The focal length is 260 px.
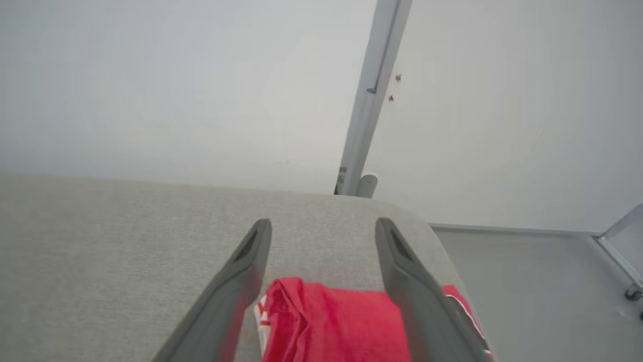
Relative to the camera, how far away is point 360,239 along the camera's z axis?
1.174 feet

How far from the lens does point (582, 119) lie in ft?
2.067

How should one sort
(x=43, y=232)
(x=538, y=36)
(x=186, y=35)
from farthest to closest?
(x=538, y=36)
(x=186, y=35)
(x=43, y=232)

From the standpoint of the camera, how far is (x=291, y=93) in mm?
437

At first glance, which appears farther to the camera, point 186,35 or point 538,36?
point 538,36

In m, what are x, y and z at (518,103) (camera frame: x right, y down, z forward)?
(0.450, -0.177, 0.582)

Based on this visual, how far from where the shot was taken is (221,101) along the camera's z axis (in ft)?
1.392

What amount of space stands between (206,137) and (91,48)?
0.199m

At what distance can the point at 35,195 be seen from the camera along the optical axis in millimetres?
316

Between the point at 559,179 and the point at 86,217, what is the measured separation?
1117mm

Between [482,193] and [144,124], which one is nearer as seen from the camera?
[144,124]

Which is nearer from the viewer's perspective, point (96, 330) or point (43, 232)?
point (96, 330)

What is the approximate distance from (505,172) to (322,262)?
0.668 metres

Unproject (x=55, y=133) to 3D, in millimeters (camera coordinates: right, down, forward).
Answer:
(-446, -80, 405)

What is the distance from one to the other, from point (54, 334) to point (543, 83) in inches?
34.30

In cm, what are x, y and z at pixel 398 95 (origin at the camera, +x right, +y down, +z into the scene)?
(15.7, -17.3, 52.4)

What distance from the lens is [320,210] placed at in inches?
15.40

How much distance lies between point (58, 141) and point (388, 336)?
58.0 cm

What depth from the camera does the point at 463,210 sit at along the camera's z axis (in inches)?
31.35

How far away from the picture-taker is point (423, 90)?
20.64 inches

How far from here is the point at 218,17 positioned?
13.69 inches

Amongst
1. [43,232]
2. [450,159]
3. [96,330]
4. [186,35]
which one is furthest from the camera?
[450,159]

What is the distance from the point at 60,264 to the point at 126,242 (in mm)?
60
